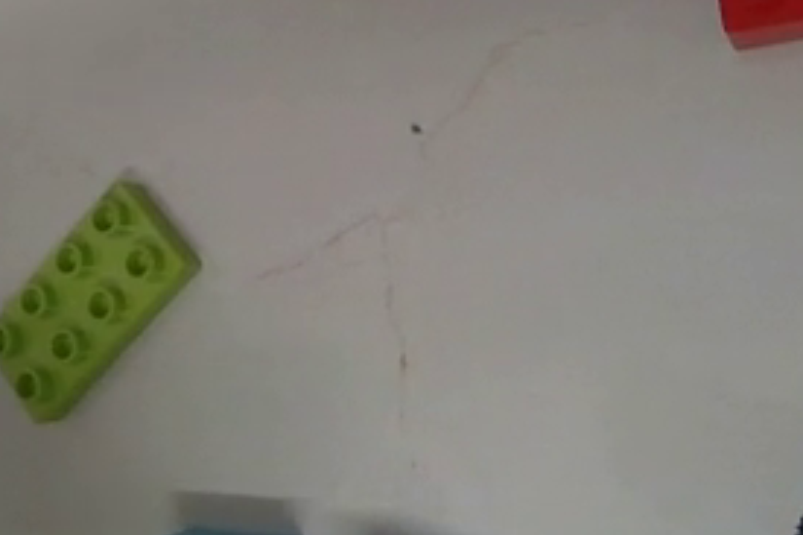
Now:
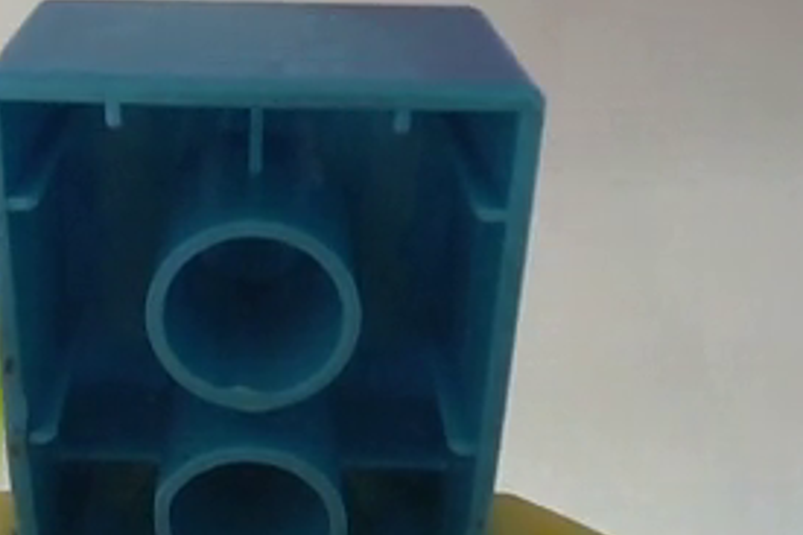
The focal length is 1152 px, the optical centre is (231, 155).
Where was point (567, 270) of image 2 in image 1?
[474, 280]
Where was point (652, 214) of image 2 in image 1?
[538, 237]
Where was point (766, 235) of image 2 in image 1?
[625, 255]
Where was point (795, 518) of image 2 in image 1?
[643, 487]
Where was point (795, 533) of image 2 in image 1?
[643, 499]
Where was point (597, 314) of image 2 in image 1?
[495, 315]
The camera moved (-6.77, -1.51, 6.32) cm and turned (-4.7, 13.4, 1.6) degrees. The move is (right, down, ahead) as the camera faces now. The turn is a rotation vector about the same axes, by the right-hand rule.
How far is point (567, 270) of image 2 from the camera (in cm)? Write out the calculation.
Same point in image 1: (474, 280)
Lens distortion: small
With the camera's turn undone = (474, 280) rotated by (4.7, -13.4, -1.6) degrees = (202, 180)
Shift in x = 202 − 567 = -365 px
Pixels from centre = 202 − 231 = -29 px
Depth = (focal length × move right − pixels from centre × move ahead) / shift = (1152 × (-6.77) − (-29) × 6.32) / (-365) = (-7799.04 − (-183.28)) / (-365) = -7615.76 / (-365) = 20.9 cm
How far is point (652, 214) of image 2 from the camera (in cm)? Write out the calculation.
Same point in image 1: (538, 237)
Lens distortion: small
With the camera's turn undone = (538, 237) rotated by (4.7, -13.4, -1.6) degrees = (262, 136)
Shift in x = 262 − 652 = -390 px
Pixels from centre = 262 − 231 = 31 px
Depth = (focal length × move right − pixels from centre × move ahead) / shift = (1152 × (-6.77) − 31 × 6.32) / (-390) = (-7799.04 − 195.92) / (-390) = -7994.96 / (-390) = 20.5 cm
